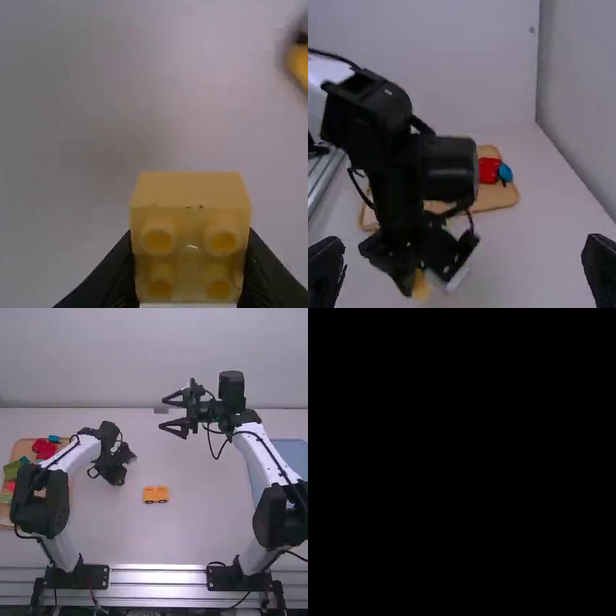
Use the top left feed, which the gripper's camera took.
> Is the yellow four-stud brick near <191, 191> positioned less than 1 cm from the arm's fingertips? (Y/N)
N
